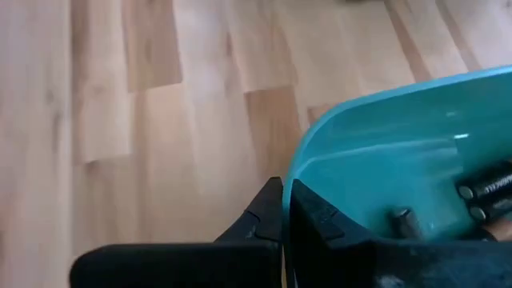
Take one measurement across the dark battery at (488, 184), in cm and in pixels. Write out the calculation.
Physical span: about 1.4 cm
Endpoints: (482, 172), (492, 193)
Span in the image = sqrt((492 - 482)^2 + (193 - 172)^2) = 23 px
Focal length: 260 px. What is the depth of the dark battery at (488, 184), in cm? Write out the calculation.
Depth = focal length * physical span / span in the image = 260 * 1.4 / 23 = 15.8 cm
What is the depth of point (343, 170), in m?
0.16
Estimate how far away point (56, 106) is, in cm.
19.6
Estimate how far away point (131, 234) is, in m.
0.17
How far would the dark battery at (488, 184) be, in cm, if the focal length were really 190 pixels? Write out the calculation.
Depth = focal length * physical span / span in the image = 190 * 1.4 / 23 = 11.6 cm
